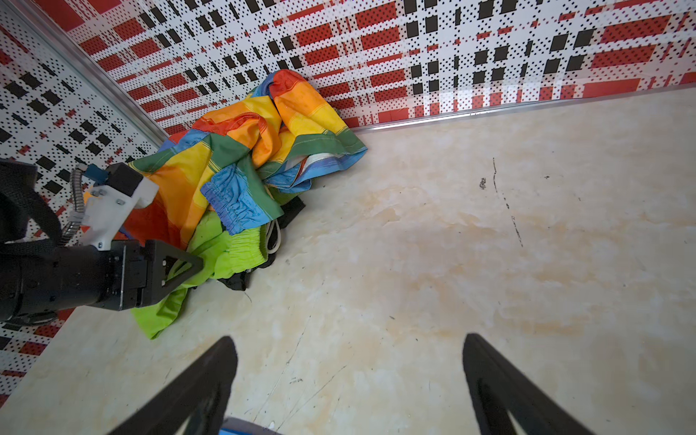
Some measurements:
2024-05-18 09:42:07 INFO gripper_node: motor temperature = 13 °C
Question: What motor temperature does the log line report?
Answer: The log line reports a motor temperature of 13 °C.

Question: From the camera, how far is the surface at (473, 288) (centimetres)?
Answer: 27.9 cm

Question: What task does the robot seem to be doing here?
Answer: It seems to be handling or sorting a pile of clothes on a table.

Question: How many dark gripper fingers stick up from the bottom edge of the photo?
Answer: Two fingers

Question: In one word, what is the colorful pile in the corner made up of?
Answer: Clothes

